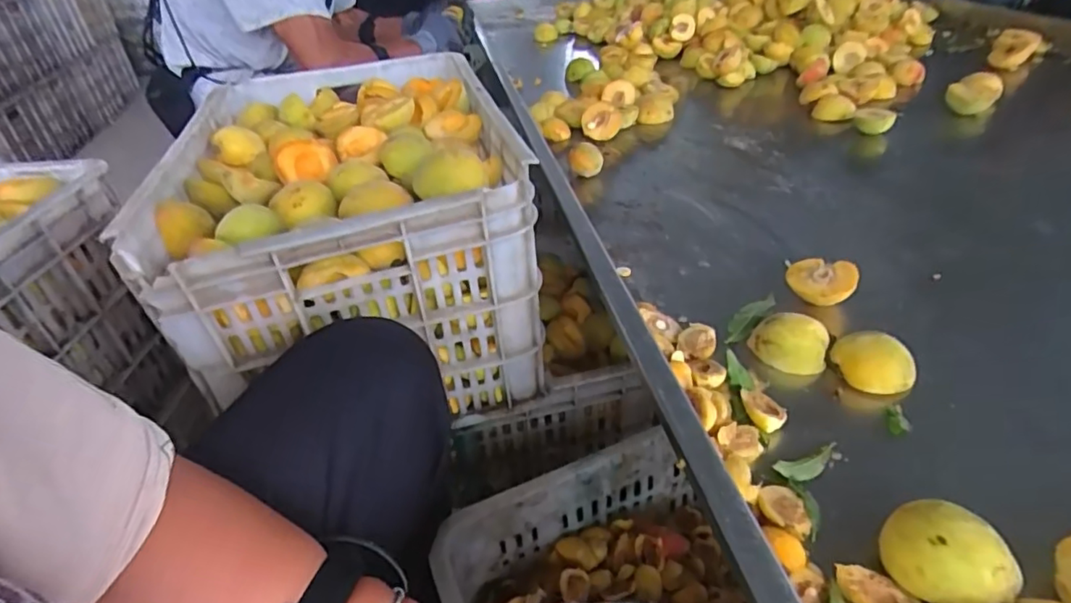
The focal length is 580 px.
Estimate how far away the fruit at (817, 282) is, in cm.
56.8
